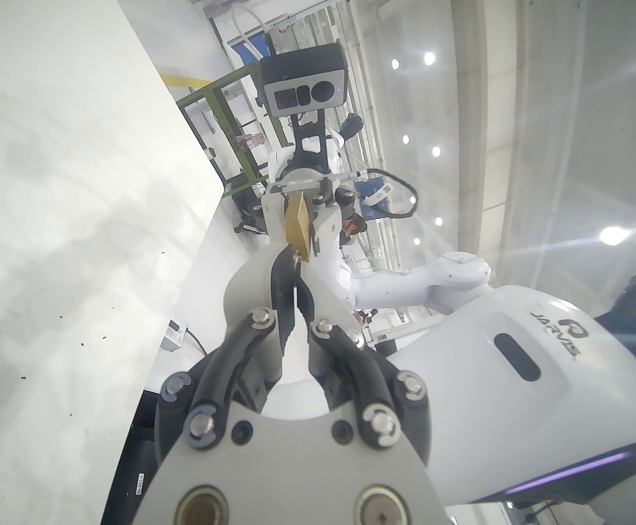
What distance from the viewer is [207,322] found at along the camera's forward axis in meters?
1.398

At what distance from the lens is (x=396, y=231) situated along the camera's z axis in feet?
17.327

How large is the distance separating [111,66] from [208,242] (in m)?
1.437

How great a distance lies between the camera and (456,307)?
483 millimetres

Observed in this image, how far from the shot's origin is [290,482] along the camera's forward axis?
4.9 centimetres

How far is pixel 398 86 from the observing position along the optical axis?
13.800ft

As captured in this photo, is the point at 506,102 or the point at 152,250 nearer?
the point at 152,250

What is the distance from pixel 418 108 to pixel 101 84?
5.117m

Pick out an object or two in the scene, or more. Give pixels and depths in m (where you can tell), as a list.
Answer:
- brass lock (298,226): 0.137 m
- thin metal key (297,259)

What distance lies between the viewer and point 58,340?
176mm

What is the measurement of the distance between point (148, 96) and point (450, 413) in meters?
0.712

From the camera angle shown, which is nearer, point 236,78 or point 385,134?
point 236,78

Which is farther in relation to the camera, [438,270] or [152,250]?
[438,270]

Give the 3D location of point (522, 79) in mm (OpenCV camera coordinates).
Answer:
(2806, -2340, 2691)

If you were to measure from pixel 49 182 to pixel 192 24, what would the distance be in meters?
4.761

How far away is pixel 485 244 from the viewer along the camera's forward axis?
424.1 centimetres

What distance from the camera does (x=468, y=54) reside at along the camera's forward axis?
2968 millimetres

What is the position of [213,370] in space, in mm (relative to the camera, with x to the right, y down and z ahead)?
(-27, 33, 73)
